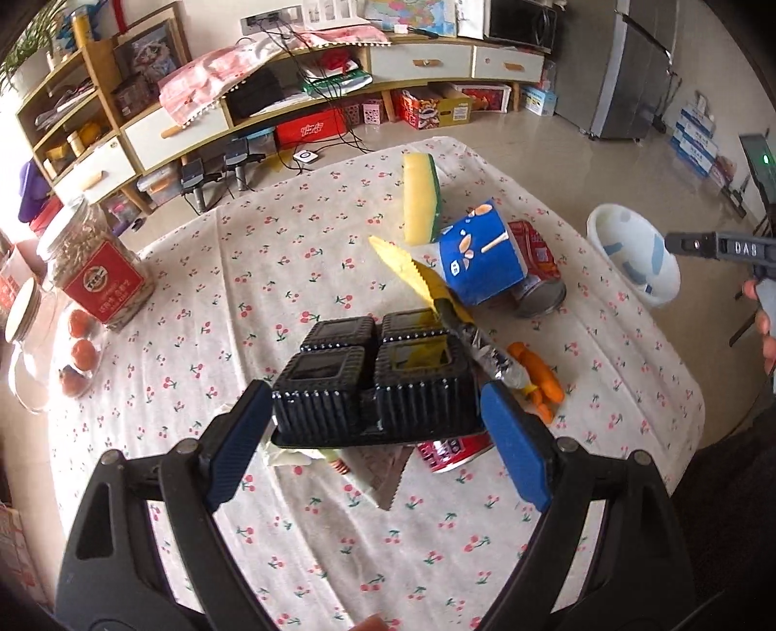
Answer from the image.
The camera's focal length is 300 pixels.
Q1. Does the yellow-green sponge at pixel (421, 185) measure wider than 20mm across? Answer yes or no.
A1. Yes.

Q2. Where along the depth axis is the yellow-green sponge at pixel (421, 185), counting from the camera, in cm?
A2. I'd estimate 26.3cm.

